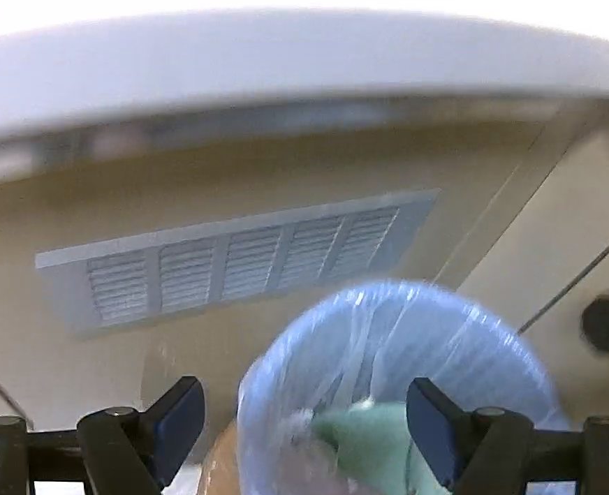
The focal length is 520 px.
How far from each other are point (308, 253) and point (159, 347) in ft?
0.401

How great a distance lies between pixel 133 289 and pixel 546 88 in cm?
23.2

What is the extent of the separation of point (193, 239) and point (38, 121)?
0.126m

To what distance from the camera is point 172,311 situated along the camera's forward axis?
1.006 feet

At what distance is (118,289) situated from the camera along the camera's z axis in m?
0.268

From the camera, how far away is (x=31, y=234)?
0.685ft

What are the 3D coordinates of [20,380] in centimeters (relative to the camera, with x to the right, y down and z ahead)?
(-19.4, 9.0, 31.1)

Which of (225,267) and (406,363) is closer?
(225,267)

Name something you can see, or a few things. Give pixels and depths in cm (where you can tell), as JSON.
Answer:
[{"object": "vent grille", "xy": [237, 258], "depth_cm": 28.6}, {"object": "green wrapper", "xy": [371, 441]}, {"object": "small bin", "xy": [461, 329], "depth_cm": 39.3}]

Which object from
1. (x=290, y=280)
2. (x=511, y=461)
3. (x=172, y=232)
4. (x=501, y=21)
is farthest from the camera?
(x=290, y=280)

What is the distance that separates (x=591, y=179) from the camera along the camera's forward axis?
30.4cm

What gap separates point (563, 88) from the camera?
0.715 feet

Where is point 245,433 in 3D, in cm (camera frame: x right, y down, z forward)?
(-3.6, 11.2, 30.2)

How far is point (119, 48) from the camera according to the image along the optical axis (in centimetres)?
12.9

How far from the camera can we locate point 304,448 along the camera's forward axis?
0.421m

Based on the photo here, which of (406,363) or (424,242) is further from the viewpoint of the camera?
(406,363)

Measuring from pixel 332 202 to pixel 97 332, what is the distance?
16.0 cm

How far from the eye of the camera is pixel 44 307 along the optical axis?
0.256m
